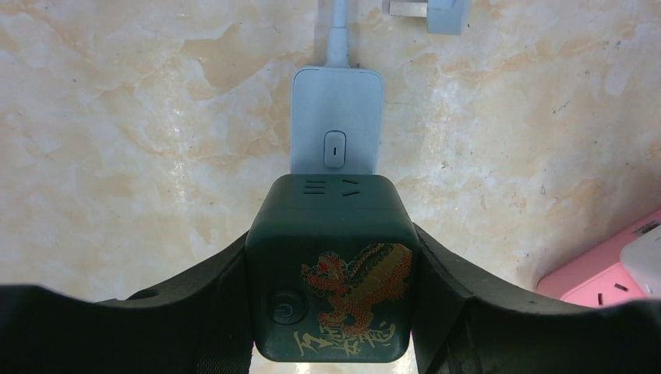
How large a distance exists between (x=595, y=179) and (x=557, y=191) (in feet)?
0.080

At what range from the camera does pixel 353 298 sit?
11.0 cm

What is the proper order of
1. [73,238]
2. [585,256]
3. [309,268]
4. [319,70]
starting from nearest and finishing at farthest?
[309,268] < [319,70] < [73,238] < [585,256]

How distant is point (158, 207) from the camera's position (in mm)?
200

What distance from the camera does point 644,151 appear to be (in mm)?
206

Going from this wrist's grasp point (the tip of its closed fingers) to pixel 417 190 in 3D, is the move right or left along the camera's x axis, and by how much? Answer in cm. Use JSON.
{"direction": "right", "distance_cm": 5.0}

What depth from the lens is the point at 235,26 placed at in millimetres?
167

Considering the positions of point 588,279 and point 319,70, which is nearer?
point 319,70

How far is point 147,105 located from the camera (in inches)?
7.03

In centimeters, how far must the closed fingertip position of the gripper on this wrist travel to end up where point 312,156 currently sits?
4.0

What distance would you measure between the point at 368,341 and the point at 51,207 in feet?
0.656

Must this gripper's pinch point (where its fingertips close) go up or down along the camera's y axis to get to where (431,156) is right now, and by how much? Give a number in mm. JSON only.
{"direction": "up", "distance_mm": 38}

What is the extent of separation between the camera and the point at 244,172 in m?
0.195

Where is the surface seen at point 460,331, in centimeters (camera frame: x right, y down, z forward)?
(3.0, 3.5, 8.0)

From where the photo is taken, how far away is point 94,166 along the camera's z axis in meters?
0.188

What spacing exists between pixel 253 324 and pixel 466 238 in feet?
0.510

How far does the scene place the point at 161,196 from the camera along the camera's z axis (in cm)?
19.7

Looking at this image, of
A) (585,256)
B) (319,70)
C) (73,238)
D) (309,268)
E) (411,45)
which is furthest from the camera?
(585,256)

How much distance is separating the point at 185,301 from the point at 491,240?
20.5cm

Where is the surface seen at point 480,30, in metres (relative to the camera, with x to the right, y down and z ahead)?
(0.076, -0.082, 0.175)

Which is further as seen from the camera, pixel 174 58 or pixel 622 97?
pixel 622 97

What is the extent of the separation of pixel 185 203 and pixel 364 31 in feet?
0.461

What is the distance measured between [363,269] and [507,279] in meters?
0.175

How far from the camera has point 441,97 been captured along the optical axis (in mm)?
187

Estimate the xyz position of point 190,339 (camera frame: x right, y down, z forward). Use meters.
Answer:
(-0.030, 0.032, 0.070)

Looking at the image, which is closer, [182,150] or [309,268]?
[309,268]

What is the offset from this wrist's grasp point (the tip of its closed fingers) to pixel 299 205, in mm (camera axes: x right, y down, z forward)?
(-13, -13, -30)
